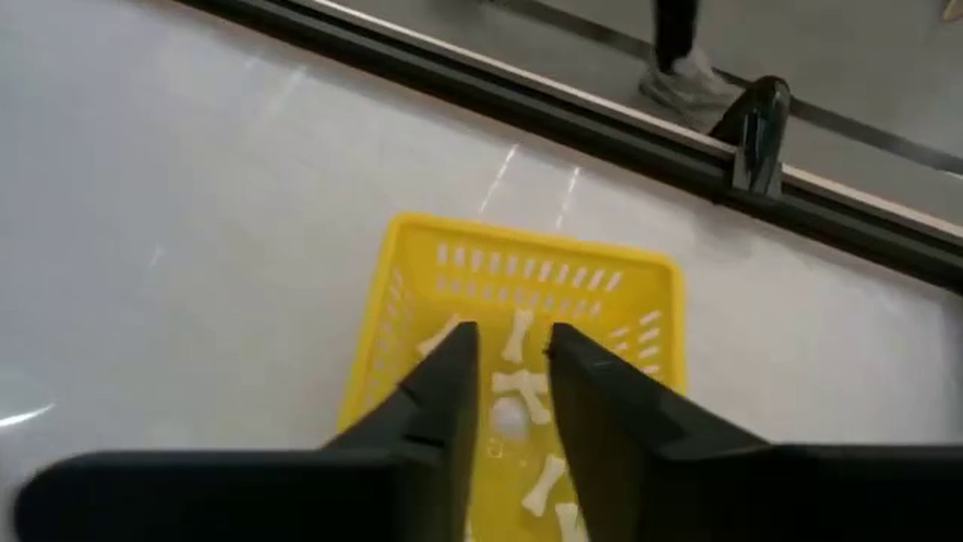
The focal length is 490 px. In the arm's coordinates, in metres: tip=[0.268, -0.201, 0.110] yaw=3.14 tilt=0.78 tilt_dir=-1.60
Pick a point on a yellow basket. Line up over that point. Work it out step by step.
Yellow basket: pixel (394, 307)
Where the gripper would land: (497, 415)
Gap right in the picture ≈ -0.042 m
Gap up in the picture ≈ 0.035 m
Picture right, in the arm's axes = (cos(yaw), sin(yaw)) = (cos(3.14), sin(3.14)) = (-1.000, 0.002)
Picture up, in the arm's axes = (-sin(yaw), cos(yaw)) = (-0.002, -1.000)
Move = gap right × picture right + gap up × picture up = -0.042 × (-1.000, 0.002) + 0.035 × (-0.002, -1.000) = (0.042, -0.035) m
New position = tip + move = (0.268, -0.201) + (0.042, -0.035) = (0.310, -0.236) m
Length of the move = √(0.042² + (-0.035)²) = 0.055 m
Lined up before the move (within 0.02 m)? 0.055 ≥ 0.02, so no
